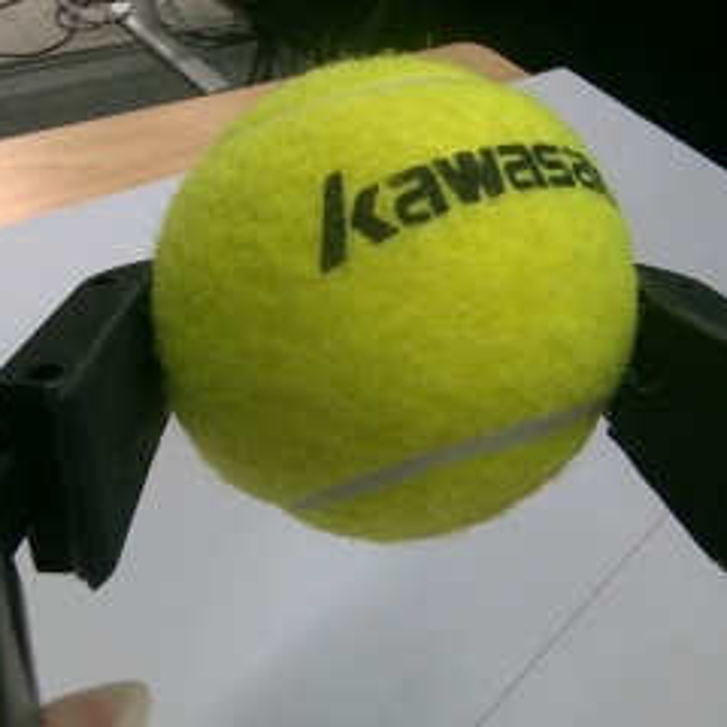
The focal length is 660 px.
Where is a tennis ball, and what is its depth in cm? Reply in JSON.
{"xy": [392, 295], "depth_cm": 7.4}
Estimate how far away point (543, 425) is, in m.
0.081
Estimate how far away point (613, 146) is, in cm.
51.3
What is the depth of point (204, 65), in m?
1.823
